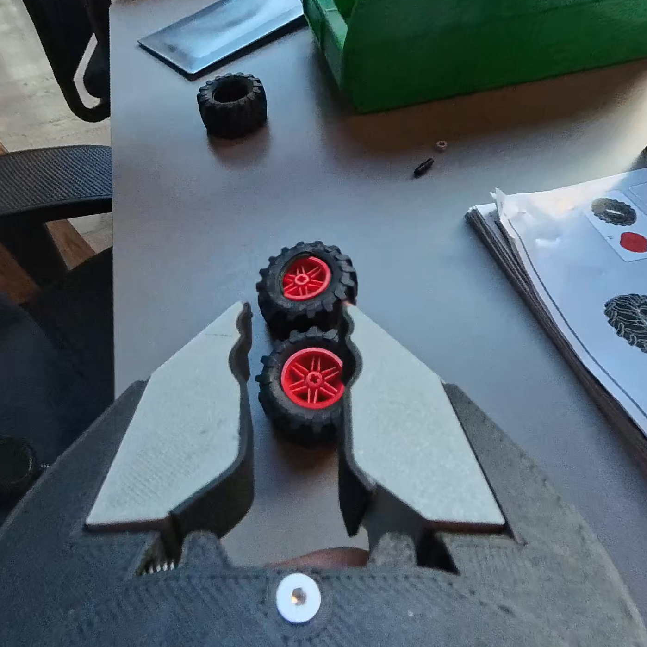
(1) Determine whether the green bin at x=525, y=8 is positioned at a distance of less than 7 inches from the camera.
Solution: Nope
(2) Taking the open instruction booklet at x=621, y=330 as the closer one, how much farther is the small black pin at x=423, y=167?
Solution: 3.0 inches
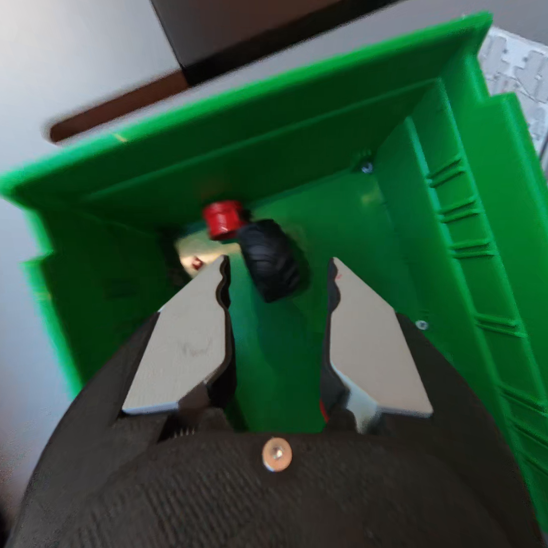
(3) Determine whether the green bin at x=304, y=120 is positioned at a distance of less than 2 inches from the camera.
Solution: Nope
